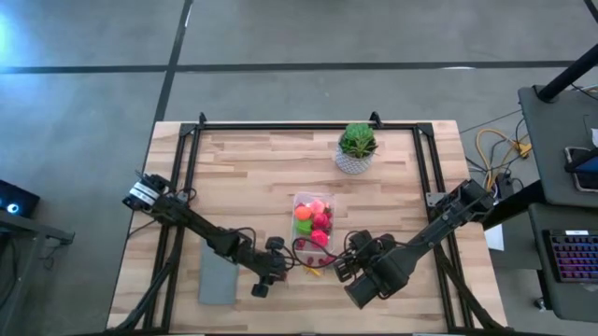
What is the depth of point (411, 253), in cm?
62.8
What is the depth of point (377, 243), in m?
0.813
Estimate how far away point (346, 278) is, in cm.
77.9
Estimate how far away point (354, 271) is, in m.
0.799
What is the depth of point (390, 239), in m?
0.809
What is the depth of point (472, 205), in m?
0.665
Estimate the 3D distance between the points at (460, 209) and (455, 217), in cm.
1.8
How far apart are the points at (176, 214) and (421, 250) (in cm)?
54.6
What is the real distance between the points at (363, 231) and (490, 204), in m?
0.291
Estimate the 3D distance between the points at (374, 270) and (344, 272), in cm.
12.3
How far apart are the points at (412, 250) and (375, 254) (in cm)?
13.6
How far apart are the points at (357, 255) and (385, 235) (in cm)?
10.7
